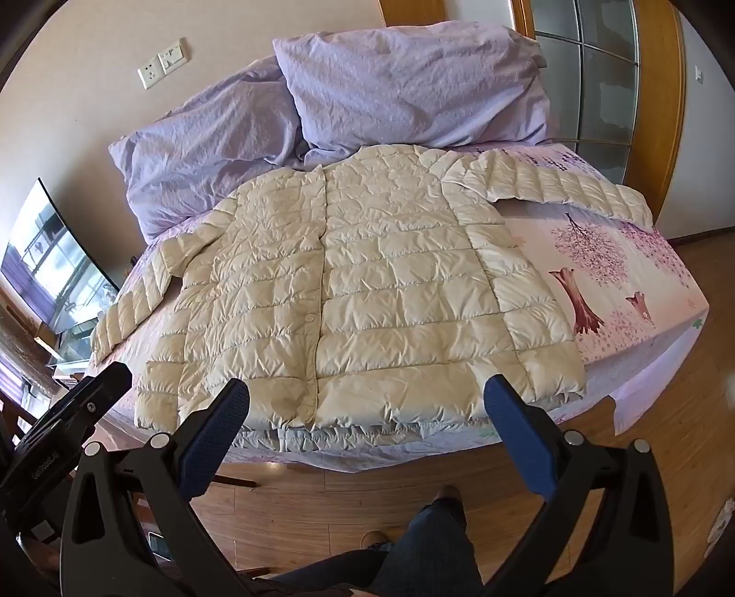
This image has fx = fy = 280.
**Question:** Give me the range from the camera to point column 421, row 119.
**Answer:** It's roughly 50.4 centimetres from the lens.

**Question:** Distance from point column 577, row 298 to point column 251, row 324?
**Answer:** That's roughly 38.1 centimetres.

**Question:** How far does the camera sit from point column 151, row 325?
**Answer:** Maybe 40.5 centimetres.

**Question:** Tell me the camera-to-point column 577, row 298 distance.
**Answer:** Its depth is about 26.5 centimetres.

